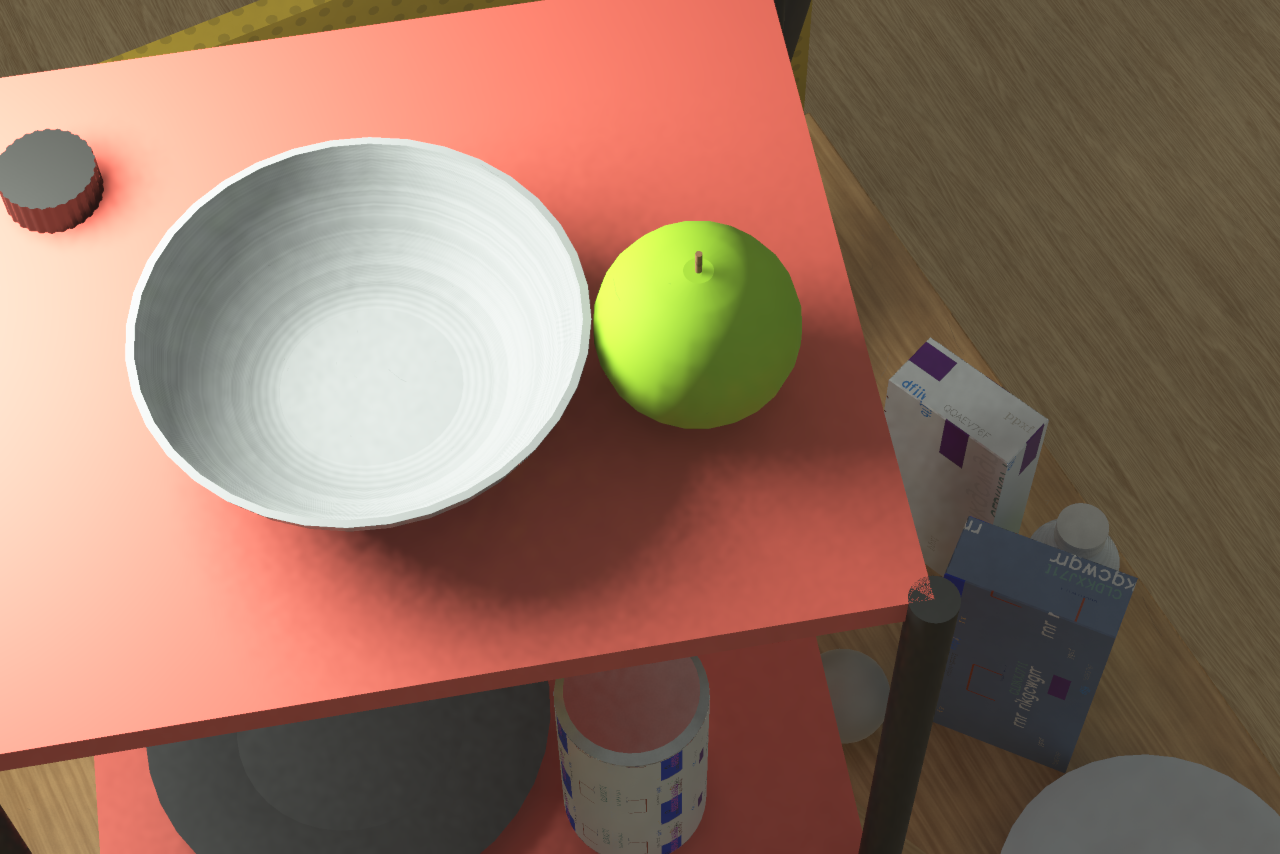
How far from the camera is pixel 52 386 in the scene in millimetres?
885

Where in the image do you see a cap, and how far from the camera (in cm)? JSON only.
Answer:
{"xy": [50, 181], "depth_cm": 91.3}

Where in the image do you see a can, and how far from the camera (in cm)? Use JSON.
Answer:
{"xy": [634, 755], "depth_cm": 98.5}

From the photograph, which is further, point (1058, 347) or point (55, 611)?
point (1058, 347)

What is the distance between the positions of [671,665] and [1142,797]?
50.9 centimetres

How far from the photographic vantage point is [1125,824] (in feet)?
4.61

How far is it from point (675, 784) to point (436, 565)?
0.22 meters

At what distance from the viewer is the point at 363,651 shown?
828mm

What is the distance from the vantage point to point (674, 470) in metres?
0.86

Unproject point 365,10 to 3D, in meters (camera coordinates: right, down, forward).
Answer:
(-0.164, -0.249, 1.415)

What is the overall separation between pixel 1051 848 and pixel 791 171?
0.61 m

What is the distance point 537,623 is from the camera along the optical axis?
2.731 ft

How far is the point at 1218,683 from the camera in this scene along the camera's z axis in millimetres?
2149

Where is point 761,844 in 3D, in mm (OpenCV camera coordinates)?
(56, 192, 1092)

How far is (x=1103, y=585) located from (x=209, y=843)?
50.3 cm

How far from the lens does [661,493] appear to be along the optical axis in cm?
85.9

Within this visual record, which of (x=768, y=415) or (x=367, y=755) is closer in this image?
(x=768, y=415)

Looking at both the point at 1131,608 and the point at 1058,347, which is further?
the point at 1058,347

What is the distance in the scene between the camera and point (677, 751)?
98.9cm
